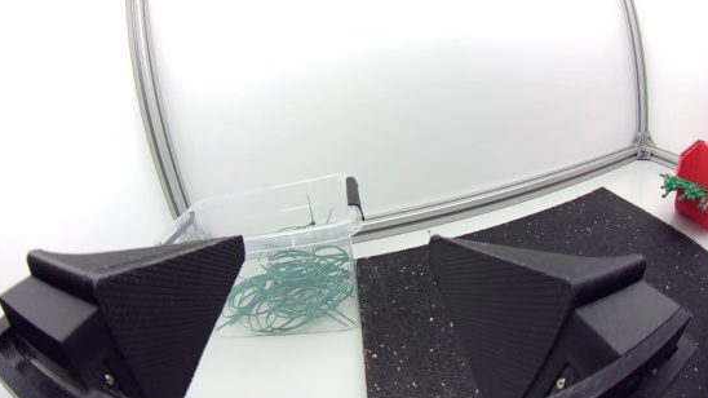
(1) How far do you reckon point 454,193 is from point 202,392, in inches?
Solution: About 23.8 in, straight-line.
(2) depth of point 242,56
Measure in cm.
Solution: 50.2 cm.
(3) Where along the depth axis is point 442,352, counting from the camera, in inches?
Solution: 11.8 in, roughly.
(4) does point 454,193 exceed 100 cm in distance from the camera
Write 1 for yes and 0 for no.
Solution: 0
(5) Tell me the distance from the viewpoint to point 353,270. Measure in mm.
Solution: About 338 mm from the camera.
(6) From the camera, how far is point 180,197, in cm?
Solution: That's 56.6 cm.
